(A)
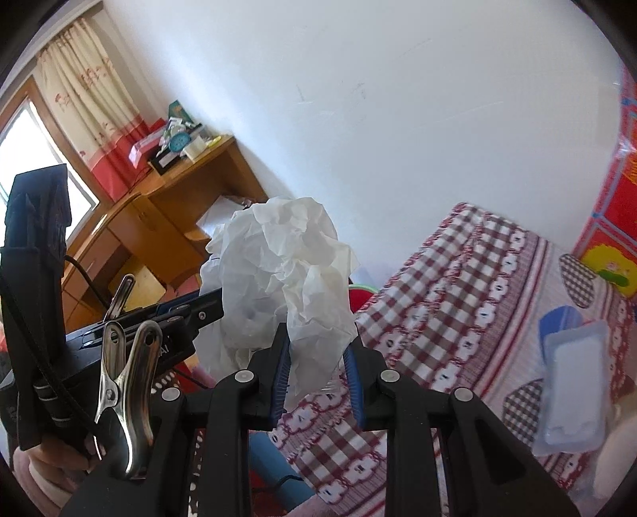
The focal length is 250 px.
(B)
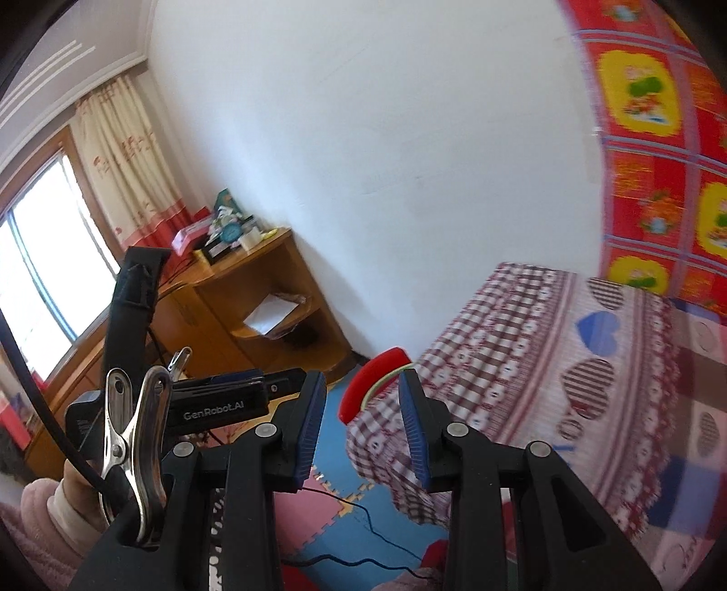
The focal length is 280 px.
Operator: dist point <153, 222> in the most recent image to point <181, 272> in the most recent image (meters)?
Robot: ~0.438 metres
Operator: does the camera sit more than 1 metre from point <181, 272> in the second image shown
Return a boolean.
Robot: true
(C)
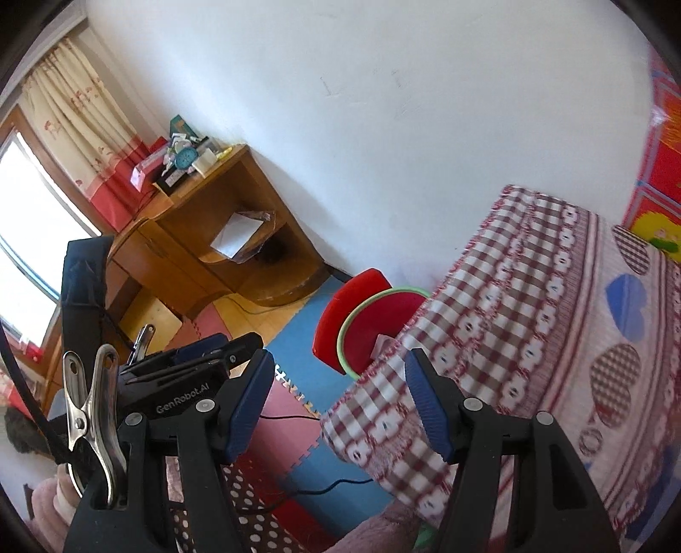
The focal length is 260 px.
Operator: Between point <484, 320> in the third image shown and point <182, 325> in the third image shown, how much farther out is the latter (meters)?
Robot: 1.483 metres.
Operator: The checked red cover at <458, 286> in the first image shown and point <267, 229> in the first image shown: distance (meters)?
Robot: My estimate is 0.220 metres.
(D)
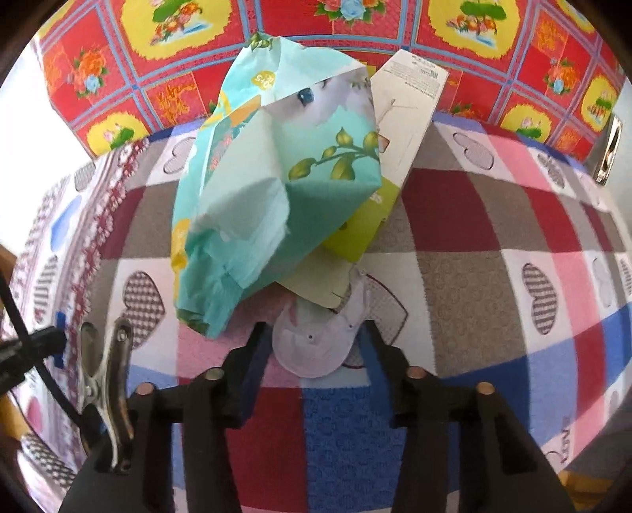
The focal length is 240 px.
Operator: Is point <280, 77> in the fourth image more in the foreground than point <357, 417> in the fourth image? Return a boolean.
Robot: false
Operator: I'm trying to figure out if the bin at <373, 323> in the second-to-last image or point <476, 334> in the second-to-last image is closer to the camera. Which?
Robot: It looks like point <476, 334> in the second-to-last image is nearer.
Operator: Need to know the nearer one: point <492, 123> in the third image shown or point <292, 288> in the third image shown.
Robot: The nearer one is point <492, 123> in the third image shown.
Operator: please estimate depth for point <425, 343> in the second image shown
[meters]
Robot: 0.882 metres.
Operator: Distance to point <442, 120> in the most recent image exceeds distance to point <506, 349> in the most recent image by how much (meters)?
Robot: Point <442, 120> in the most recent image is farther by 0.100 metres.
